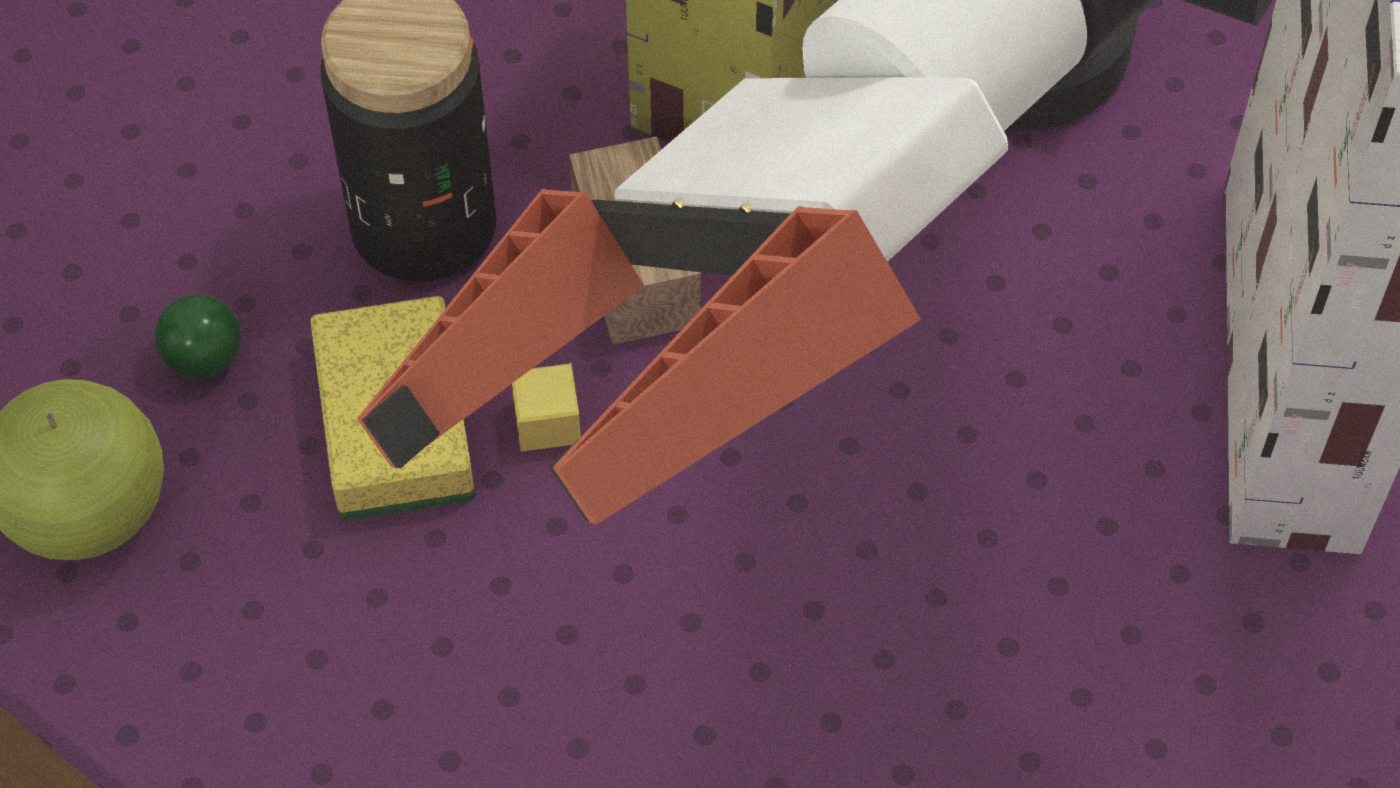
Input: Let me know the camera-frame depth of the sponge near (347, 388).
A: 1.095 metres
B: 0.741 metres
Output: A
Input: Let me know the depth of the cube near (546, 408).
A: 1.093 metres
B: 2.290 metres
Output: A
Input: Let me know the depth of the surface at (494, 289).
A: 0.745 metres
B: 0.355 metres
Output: A
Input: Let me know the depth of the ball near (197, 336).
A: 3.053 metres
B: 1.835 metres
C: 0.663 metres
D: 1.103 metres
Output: D
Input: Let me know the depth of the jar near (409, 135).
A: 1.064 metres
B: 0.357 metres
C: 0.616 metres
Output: A
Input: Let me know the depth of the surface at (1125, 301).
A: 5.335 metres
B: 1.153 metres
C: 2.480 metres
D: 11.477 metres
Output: B
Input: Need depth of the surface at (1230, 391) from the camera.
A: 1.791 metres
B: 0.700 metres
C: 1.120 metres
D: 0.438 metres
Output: C
